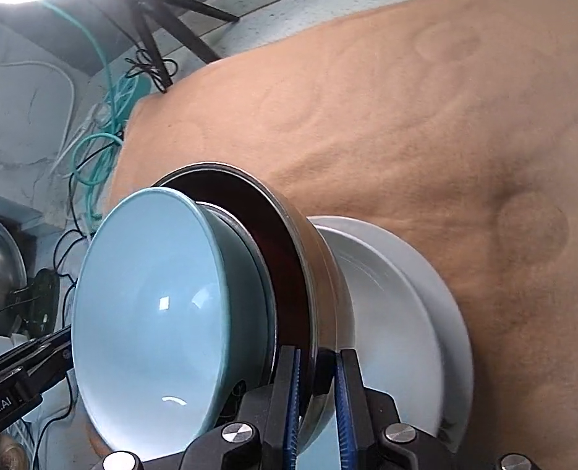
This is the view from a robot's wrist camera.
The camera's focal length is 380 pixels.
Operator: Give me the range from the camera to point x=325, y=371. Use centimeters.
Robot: The camera is 11.9cm from point x=325, y=371.
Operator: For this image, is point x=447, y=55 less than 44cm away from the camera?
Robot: Yep.
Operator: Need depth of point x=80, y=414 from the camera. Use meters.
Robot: It's 0.429m away.
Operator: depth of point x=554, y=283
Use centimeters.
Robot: About 17.9cm.
